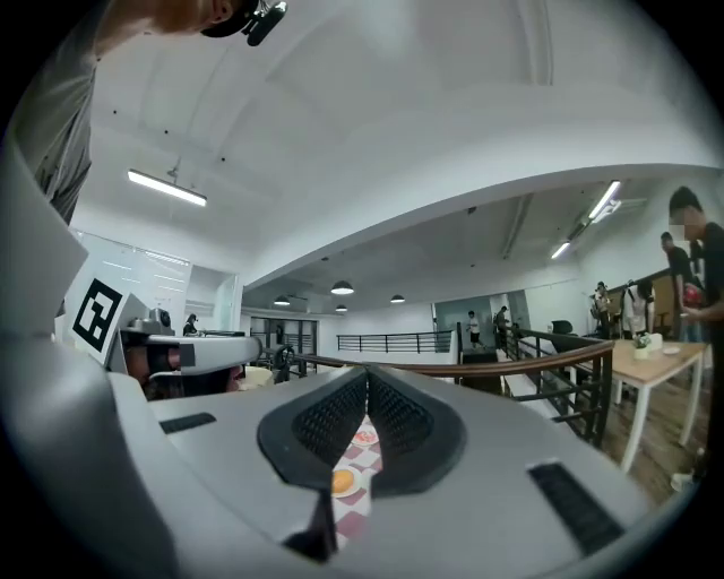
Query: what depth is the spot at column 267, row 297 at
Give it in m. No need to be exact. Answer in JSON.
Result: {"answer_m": 5.7}
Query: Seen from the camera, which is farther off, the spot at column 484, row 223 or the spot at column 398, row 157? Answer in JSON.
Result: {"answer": "spot at column 484, row 223"}
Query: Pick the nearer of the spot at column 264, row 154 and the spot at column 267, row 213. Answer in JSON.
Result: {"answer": "spot at column 264, row 154"}
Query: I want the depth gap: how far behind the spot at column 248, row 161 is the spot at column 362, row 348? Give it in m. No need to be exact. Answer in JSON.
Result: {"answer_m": 6.0}
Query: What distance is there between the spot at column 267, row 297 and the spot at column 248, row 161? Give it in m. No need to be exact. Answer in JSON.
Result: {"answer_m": 4.7}
